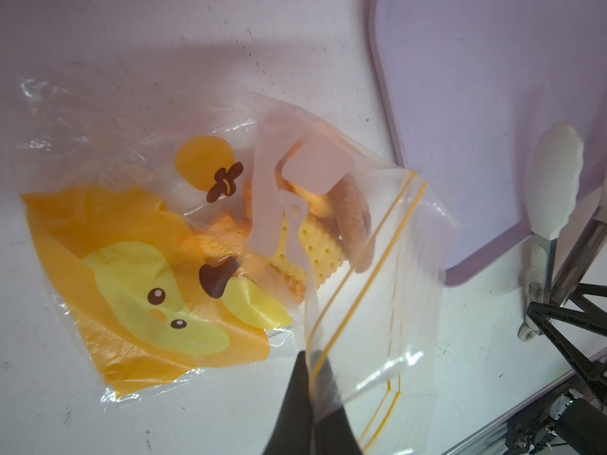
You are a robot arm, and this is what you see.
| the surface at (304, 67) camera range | 14.2 cm. |
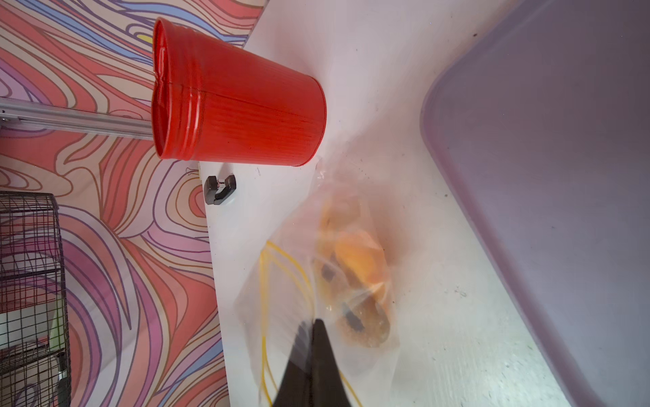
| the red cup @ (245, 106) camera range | 20.2 cm. |
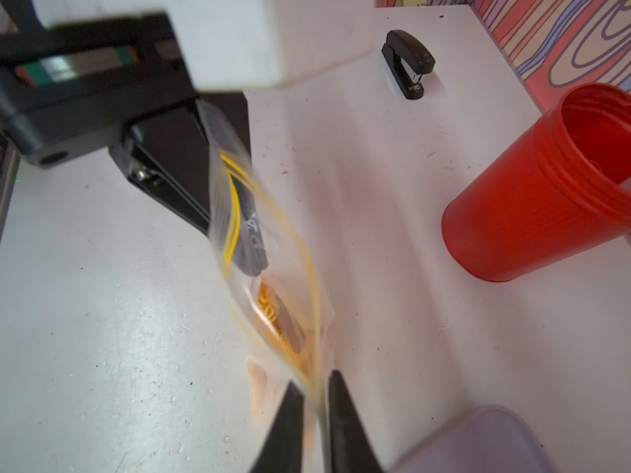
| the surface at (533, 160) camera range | 19.5 cm. |
